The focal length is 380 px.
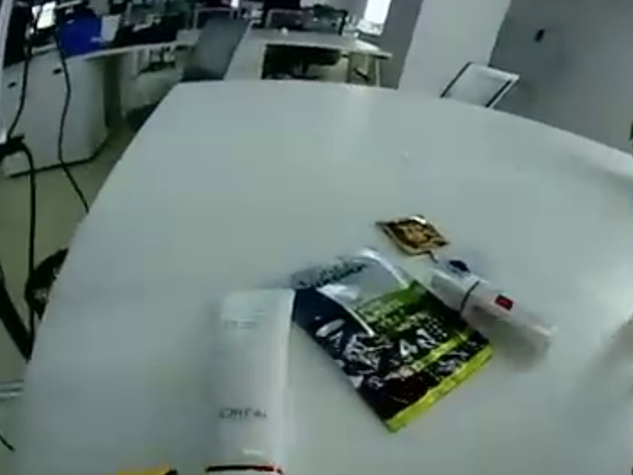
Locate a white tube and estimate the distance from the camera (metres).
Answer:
(249, 436), 0.174 metres

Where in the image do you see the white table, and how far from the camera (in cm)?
[364, 199], 45.7 cm

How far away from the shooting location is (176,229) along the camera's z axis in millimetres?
375

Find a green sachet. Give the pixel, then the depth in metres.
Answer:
(396, 351), 0.261 metres

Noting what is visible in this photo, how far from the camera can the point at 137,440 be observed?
0.191 metres

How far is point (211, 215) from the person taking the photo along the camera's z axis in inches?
15.75

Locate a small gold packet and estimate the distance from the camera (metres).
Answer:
(412, 234), 0.398 metres

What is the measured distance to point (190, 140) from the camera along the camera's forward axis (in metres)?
0.578

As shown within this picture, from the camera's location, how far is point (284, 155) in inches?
21.59

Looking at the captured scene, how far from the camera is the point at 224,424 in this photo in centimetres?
18.3

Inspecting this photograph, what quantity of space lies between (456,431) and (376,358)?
0.077 m

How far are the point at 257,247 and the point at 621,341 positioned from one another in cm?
39.1

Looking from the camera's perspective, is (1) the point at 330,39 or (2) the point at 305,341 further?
(1) the point at 330,39

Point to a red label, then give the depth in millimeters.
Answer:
[500, 302], 278 millimeters

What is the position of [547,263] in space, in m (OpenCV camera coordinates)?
(0.274, 0.023, 0.388)

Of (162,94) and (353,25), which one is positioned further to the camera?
(353,25)

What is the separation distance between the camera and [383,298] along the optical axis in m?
0.305

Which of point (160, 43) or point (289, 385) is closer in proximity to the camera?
point (289, 385)

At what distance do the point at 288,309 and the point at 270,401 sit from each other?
91 millimetres

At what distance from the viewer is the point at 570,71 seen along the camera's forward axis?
2446 millimetres

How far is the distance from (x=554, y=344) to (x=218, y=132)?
22.91 inches

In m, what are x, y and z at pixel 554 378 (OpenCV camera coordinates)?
(0.194, 0.113, 0.246)
